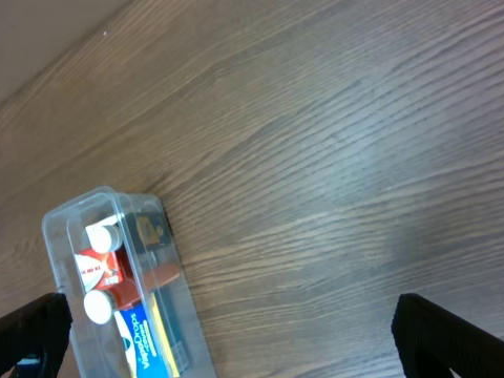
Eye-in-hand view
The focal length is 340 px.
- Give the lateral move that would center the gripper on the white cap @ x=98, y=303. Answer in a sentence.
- Lining my fingers up with the white cap @ x=98, y=303 takes a sideways move of 16.4 cm left.
